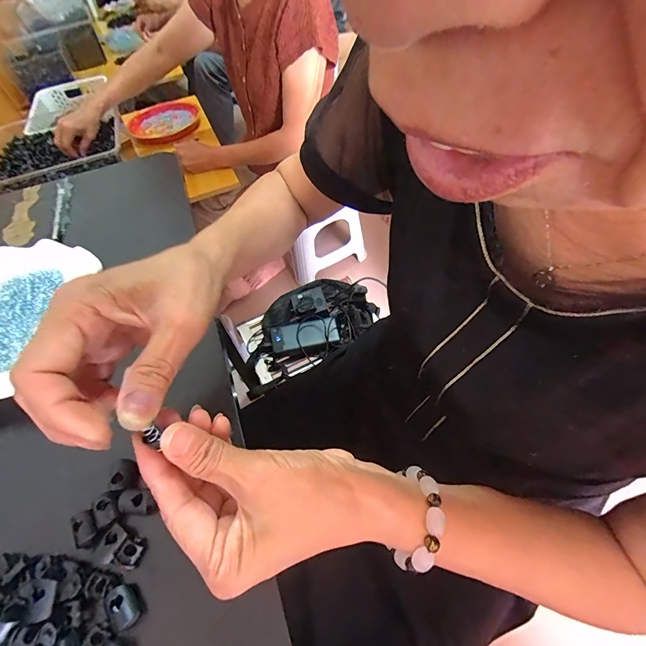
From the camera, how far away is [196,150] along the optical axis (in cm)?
83.8

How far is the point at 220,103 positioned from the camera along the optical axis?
1384mm

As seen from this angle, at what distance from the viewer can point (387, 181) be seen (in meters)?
0.281

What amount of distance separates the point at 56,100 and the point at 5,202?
0.887 meters

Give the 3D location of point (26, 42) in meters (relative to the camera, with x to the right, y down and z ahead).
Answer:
(-1.053, -0.996, 1.216)

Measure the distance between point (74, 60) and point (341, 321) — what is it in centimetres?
133.1

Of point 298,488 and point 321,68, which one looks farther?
point 321,68

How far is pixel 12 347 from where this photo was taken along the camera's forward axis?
0.977 feet

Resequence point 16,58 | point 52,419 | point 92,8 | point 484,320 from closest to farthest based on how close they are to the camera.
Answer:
point 52,419 → point 484,320 → point 16,58 → point 92,8

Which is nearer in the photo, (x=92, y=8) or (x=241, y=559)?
(x=241, y=559)

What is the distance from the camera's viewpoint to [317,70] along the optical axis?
0.688 meters

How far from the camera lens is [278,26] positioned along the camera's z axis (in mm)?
647

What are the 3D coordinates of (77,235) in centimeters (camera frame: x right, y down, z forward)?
(-30.7, -11.0, 42.9)

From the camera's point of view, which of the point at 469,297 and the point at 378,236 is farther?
the point at 378,236

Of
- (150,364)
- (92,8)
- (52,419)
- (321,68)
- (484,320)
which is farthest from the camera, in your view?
(92,8)

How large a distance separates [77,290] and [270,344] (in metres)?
0.597

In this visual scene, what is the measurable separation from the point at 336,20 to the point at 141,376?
78.6cm

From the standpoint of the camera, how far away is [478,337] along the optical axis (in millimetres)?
230

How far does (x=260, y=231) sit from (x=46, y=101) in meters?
1.166

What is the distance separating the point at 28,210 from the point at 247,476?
0.477 meters

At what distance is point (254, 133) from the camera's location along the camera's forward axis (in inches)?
35.07

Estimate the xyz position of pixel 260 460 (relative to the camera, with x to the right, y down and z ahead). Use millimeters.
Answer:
(-32, 70, 175)

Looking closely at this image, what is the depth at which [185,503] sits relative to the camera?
173 millimetres
